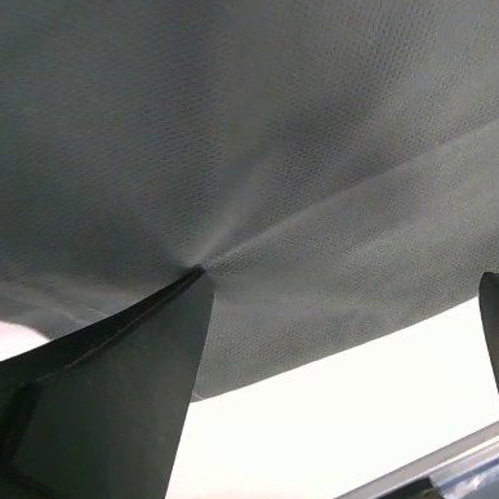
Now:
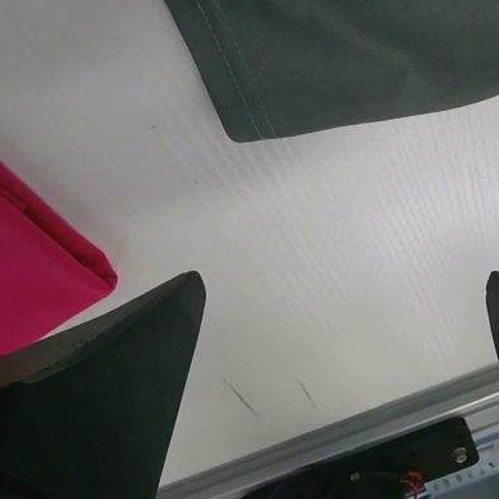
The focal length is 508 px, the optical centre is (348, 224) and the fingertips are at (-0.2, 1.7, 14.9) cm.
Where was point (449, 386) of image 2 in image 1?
[416, 462]
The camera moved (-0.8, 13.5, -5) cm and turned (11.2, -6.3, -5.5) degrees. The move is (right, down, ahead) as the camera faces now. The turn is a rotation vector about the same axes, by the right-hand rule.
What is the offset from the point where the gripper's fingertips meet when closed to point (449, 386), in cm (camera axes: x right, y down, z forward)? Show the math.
Match in image 1: (416, 462)
Lens distortion: small
Without the rotation = (416, 462) rotated by (-11.2, 6.3, 5.5) degrees = (454, 613)
Shift in y = 613 - 386 = 227 px
Pixels from centre = 613 - 224 = 389 px
Depth = (focal length · move down - pixels from centre · move ahead) / shift = (508 · 13.5 - 389 · (-5)) / 227 = (6858 - (-1945)) / 227 = 8803 / 227 = 38.8 cm
Right of the camera = (x - centre x) · depth / focal length = (449 - 348) · 38.8 / 508 = 7.7 cm
Down from the camera = (y - centre y) · depth / focal length = (386 - 224) · 38.8 / 508 = 12.4 cm
From the fingertips = (right, down, depth) - fingertips = (7.7, 12.4, 38.8) - (-0.2, 1.7, 14.9) = (7.9, 10.7, 23.9) cm
Between the fingers? no
